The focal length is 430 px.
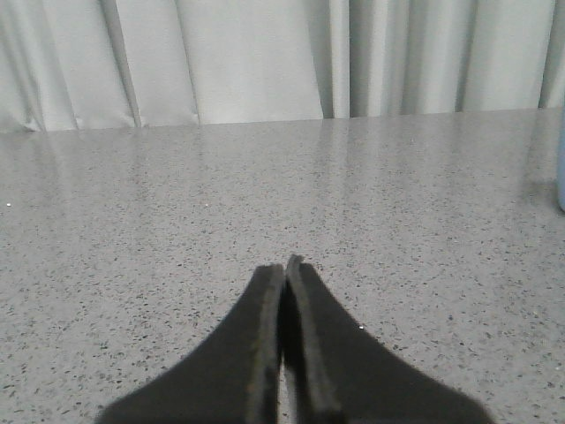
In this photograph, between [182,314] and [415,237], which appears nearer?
[182,314]

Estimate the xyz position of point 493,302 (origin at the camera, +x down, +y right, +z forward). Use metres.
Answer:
(0.063, 0.120, 0.250)

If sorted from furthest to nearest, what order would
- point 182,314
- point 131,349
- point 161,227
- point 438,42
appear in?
point 438,42
point 161,227
point 182,314
point 131,349

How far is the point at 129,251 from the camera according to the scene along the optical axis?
0.317m

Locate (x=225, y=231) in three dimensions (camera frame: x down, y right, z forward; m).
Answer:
(0.031, -0.045, 0.340)

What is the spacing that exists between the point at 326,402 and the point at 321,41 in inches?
25.55

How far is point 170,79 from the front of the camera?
639 millimetres

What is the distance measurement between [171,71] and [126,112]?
0.095 m

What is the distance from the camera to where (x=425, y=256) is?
299mm

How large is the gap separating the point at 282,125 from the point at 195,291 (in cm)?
41.8

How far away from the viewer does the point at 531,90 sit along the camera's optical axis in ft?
2.284

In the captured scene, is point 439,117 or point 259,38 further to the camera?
point 439,117

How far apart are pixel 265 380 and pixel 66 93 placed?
67.9 centimetres

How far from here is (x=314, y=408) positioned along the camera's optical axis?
0.063 metres

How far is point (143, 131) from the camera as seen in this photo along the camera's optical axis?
2.106ft

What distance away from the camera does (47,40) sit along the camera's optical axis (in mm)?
613

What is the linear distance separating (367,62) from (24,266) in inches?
21.95

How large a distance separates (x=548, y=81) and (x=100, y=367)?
765 millimetres

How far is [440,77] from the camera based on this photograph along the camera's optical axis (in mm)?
684

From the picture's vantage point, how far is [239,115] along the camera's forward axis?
676mm

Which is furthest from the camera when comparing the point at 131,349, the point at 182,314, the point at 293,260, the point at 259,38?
the point at 259,38

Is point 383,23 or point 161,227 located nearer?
point 161,227

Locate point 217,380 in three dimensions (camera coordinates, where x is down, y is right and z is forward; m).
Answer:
(0.028, -0.010, 0.065)
